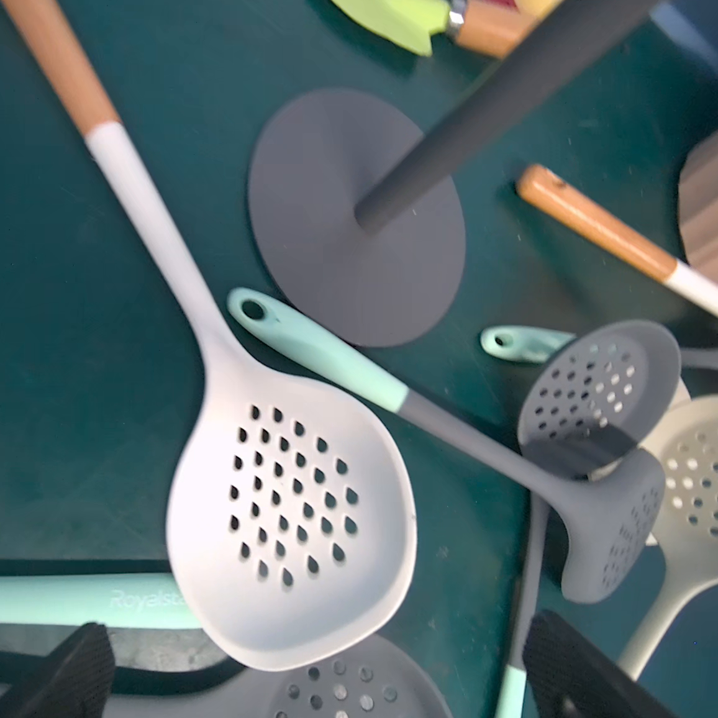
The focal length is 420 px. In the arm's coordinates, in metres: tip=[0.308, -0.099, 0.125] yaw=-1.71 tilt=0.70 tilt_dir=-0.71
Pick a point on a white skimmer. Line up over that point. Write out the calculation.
White skimmer: at (287, 535)
Where the gripper would land: (221, 529)
Offset right in the image ≈ 0.026 m
Offset up in the image ≈ -0.002 m
Image right, in the arm's axes = (cos(yaw), sin(yaw)) = (cos(-1.71), sin(-1.71)) = (-0.139, -0.990)
Image up, in the arm's axes = (-sin(yaw), cos(yaw)) = (0.990, -0.139)
Move = offset right × image right + offset up × image up = 0.026 × (-0.139, -0.990) + (-0.002) × (0.990, -0.139) = (-0.006, -0.025) m
Target = tip + move = (0.308, -0.099) + (-0.006, -0.025) = (0.302, -0.124) m
Length of the move = √((-0.006)² + (-0.025)²) = 0.026 m
Lined up to begin with (within 0.02 m)? 0.026 ≥ 0.02, so no
